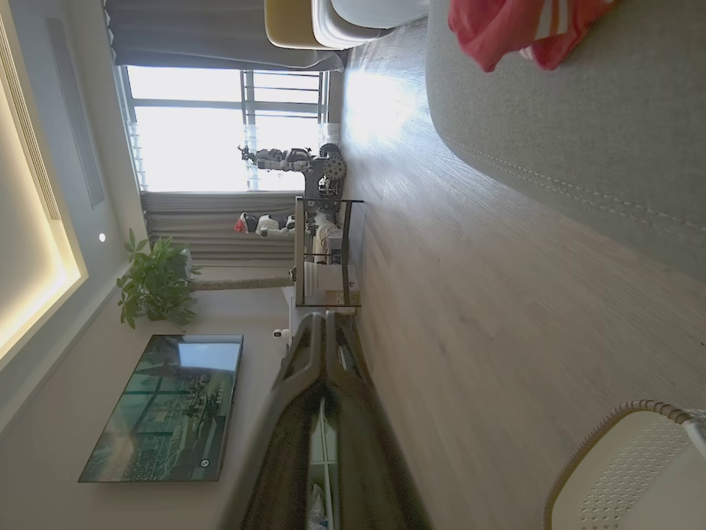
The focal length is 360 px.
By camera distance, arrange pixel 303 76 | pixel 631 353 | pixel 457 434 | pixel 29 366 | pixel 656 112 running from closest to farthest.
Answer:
pixel 656 112
pixel 631 353
pixel 457 434
pixel 29 366
pixel 303 76

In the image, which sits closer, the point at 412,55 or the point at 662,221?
the point at 662,221

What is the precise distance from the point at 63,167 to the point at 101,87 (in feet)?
2.750

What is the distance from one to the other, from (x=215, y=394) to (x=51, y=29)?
10.890ft

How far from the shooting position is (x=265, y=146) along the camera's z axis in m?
3.471

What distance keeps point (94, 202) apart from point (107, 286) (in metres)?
0.895

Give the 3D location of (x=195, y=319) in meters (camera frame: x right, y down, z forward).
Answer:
(-1.343, 0.469, 3.014)

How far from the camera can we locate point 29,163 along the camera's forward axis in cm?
278.9

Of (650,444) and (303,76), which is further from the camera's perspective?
(303,76)

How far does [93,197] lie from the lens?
11.459ft

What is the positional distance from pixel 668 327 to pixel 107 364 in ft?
10.806

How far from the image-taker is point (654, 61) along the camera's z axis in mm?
204

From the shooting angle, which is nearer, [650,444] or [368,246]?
[650,444]

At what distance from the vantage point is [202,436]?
207.4cm

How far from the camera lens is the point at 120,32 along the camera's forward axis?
3.005 meters

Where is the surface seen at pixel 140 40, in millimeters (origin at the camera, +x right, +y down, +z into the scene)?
(-1878, -1984, 3038)

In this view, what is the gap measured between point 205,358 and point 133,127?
2.538 metres

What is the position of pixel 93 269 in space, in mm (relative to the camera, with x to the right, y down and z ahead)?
(-2633, 50, 3490)

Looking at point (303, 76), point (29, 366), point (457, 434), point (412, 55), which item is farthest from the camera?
point (303, 76)

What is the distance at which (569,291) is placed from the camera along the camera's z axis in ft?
2.168

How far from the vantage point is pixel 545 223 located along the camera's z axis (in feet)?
2.357

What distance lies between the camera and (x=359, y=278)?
2697 mm

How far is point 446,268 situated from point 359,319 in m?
1.578
